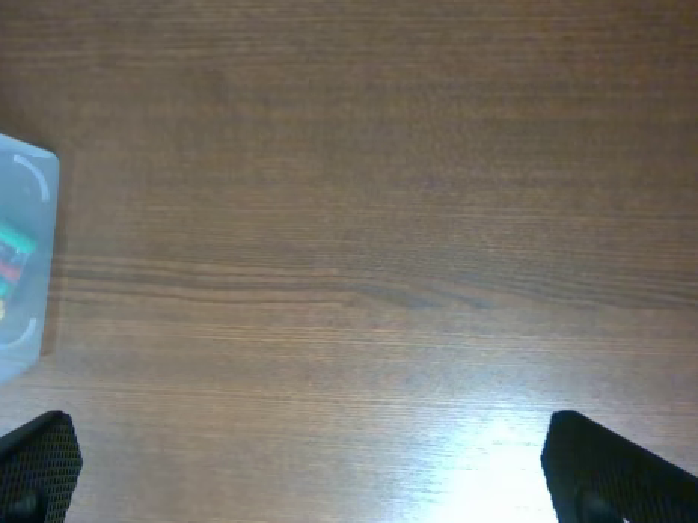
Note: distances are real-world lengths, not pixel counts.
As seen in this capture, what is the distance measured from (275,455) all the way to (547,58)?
348mm

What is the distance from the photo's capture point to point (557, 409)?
37.3 cm

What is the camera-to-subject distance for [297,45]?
1.120 feet

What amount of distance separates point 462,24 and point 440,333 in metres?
0.218

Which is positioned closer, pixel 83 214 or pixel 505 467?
pixel 83 214

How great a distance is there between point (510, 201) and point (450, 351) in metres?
0.116

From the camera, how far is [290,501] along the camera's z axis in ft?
1.223

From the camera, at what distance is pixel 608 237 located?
1.190 feet

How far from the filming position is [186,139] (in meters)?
0.344

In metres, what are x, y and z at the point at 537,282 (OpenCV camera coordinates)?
(0.134, 0.015, 0.364)

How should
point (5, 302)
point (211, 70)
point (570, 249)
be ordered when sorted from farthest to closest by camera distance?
point (570, 249)
point (211, 70)
point (5, 302)

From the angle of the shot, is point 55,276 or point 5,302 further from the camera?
point 55,276

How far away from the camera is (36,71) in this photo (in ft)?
1.098

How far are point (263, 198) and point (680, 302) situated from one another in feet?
1.009

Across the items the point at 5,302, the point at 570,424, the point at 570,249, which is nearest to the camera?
the point at 570,424

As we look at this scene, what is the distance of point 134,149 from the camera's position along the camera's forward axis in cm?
34.3

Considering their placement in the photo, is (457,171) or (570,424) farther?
(457,171)

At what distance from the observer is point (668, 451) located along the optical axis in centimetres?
38.0

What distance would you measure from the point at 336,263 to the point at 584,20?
23.8 centimetres

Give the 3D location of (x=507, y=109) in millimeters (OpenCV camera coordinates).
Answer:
(110, -107, 352)

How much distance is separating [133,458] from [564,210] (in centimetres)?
37.1

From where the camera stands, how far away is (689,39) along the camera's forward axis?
0.353 metres

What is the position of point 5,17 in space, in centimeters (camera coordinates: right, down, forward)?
(-25.0, -17.8, 33.0)
